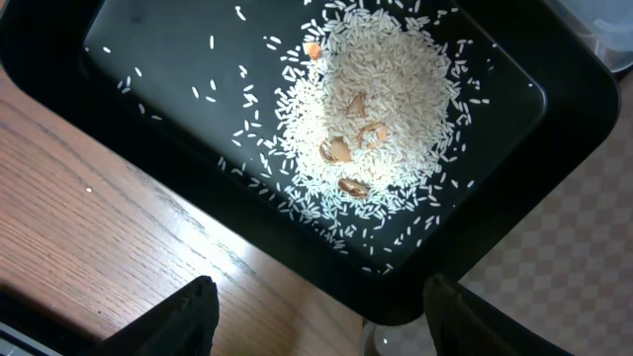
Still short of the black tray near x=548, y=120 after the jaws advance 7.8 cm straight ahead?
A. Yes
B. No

A

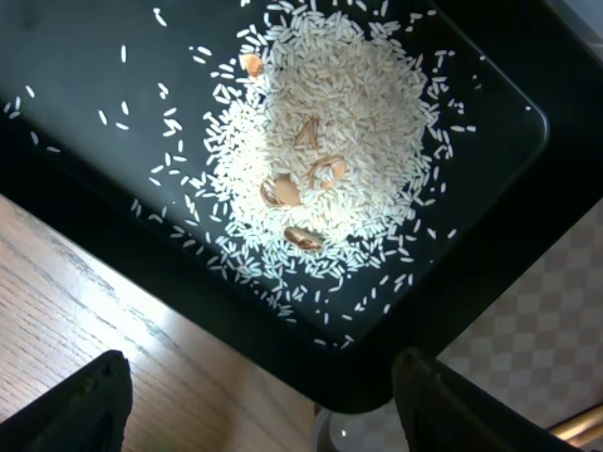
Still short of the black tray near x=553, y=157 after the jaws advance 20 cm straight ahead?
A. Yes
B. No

B

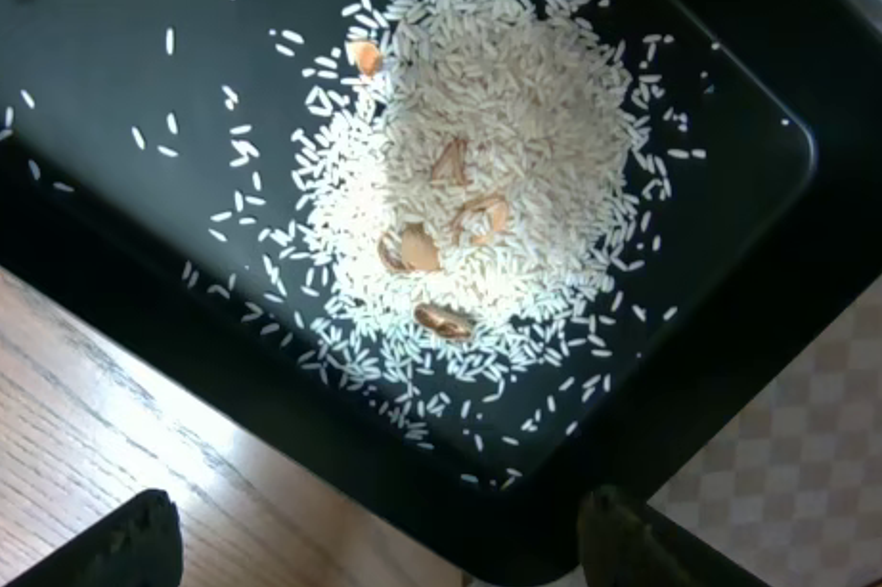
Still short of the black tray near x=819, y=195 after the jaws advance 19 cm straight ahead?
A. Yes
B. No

B

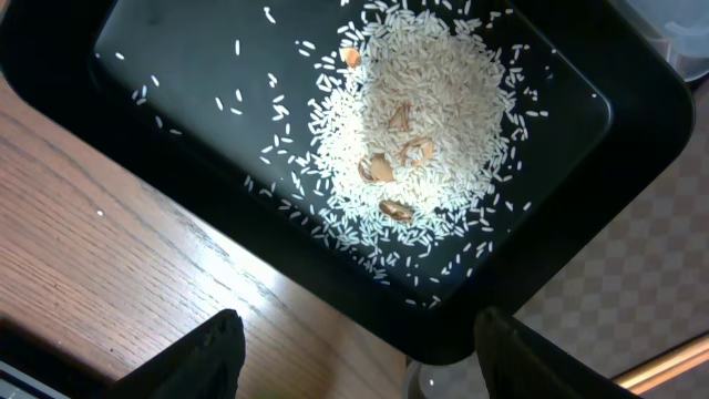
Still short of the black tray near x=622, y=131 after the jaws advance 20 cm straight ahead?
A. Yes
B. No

B

